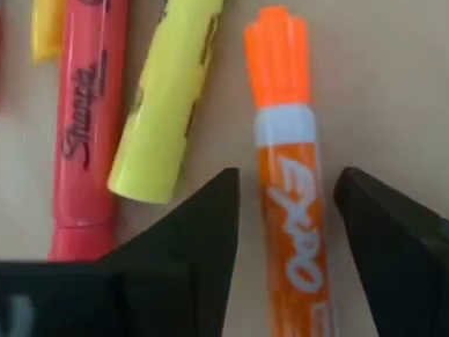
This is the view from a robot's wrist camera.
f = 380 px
I'm aiming for the yellow highlighter near (177, 58): left or right from here?
[1] right
[2] left
=> 2
In the tool frame, what is the left/right and up/down move toward the red marker near (88, 94)?
[1] right 57 millimeters / down 28 millimeters
[2] left 57 millimeters / up 28 millimeters
[3] left 57 millimeters / down 28 millimeters
[4] right 57 millimeters / up 28 millimeters
=> 2
Determine whether the orange marker near (291, 209) is within 26 millimeters of the end-effector fingertips.
[1] Yes
[2] No
=> 1
